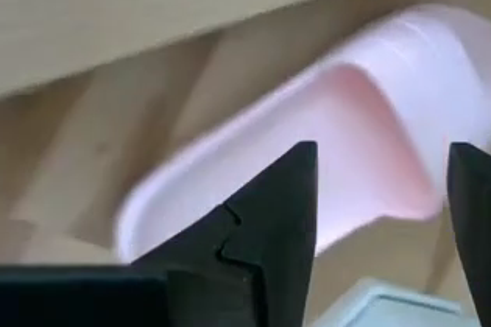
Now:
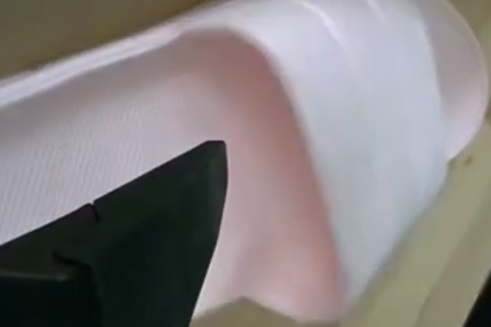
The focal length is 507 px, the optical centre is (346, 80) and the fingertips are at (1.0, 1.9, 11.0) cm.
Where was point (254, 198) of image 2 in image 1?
[377, 160]
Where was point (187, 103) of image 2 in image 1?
[330, 110]
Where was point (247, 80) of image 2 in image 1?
[359, 91]
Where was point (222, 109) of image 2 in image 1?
[349, 111]
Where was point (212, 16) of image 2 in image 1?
[334, 57]
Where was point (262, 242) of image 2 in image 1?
[387, 182]
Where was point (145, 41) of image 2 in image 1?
[301, 80]
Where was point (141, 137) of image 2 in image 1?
[310, 133]
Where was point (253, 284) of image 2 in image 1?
[387, 206]
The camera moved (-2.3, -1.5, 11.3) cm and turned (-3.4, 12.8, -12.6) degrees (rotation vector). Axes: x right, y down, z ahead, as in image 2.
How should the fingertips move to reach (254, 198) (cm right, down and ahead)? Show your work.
Match in image 1: (377, 160)
Lens distortion: small
With the camera's turn undone = (377, 160) rotated by (3.4, -12.8, 12.6) degrees = (249, 123)
Shift in y = 123 − 198 = -75 px
Pixels from centre = 123 − 80 = 43 px
Depth = (focal length × move down − pixels from centre × move ahead) / shift = (507 × (-1.5) − 43 × 11.3) / (-75) = (-760.5 − 485.9) / (-75) = -1246.4 / (-75) = 16.6 cm
Right of the camera = (x − centre x) × depth / focal length = (254 − 346) × 16.6 / 507 = -3.0 cm
Down from the camera = (y − centre y) × depth / focal length = (198 − 80) × 16.6 / 507 = 3.9 cm
Offset = (right, down, depth) − fingertips = (-3.0, 3.9, 16.6) − (1.0, 1.9, 11.0) = (-4.0, 2.0, 5.6) cm
Between the fingers? no
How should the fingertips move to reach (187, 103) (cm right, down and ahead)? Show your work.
Match in image 1: (330, 110)
Lens distortion: small
With the camera's turn undone = (330, 110) rotated by (3.4, -12.8, 12.6) degrees = (212, 63)
Shift in y = 63 − 103 = -40 px
Pixels from centre = 63 − 80 = -17 px
Depth = (focal length × move down − pixels from centre × move ahead) / shift = (507 × (-1.5) − (-17) × 11.3) / (-40) = (-760.5 − (-192.1)) / (-40) = -568.4 / (-40) = 14.2 cm
Right of the camera = (x − centre x) × depth / focal length = (187 − 346) × 14.2 / 507 = -4.5 cm
Down from the camera = (y − centre y) × depth / focal length = (103 − 80) × 14.2 / 507 = 0.6 cm
Offset = (right, down, depth) − fingertips = (-4.5, 0.6, 14.2) − (1.0, 1.9, 11.0) = (-5.5, -1.3, 3.2) cm
Between the fingers? no
